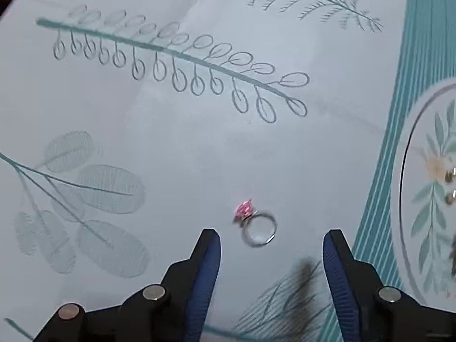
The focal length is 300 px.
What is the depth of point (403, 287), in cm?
15.1
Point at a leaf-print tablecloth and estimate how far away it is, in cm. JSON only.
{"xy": [126, 108], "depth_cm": 14.1}
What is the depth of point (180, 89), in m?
0.148
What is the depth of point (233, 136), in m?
0.149
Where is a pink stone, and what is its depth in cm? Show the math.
Position in the image: (256, 226)
Edges: (234, 213), (272, 239)
Span in pixels = √((272 - 234)² + (239 - 213)²) = 46 px
Physical span ≈ 2.3 cm
Distance = focal length · physical span / span in pixels = 300 · 2.3 / 46 = 15.0 cm
